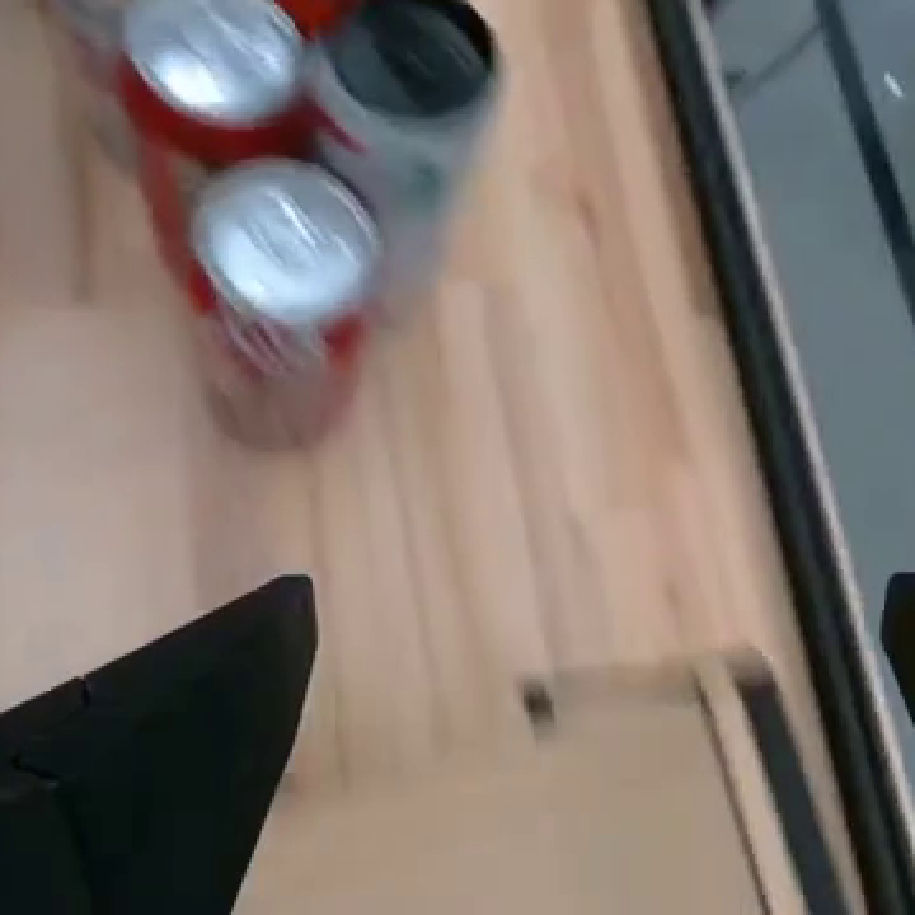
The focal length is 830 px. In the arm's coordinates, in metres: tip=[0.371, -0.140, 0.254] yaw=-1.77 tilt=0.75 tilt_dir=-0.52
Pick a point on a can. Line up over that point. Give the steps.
Can: at (285, 311)
Spot straight below the gripper: (376, 712)
Offset right in the picture ≈ -0.051 m
Offset up in the picture ≈ 0.109 m
Picture right, in the arm's axes = (cos(yaw), sin(yaw)) = (cos(-1.77), sin(-1.77)) = (-0.198, -0.980)
Picture up, in the arm's axes = (-sin(yaw), cos(yaw)) = (0.980, -0.198)
Move = offset right × picture right + offset up × picture up = -0.051 × (-0.198, -0.980) + 0.109 × (0.980, -0.198) = (0.117, 0.028) m
New position = tip + move = (0.371, -0.140) + (0.117, 0.028) = (0.488, -0.112) m
Distance to move = √(0.117² + 0.028²) = 0.120 m
Lined up before the move (within 0.02 m)? 0.120 ≥ 0.02, so no
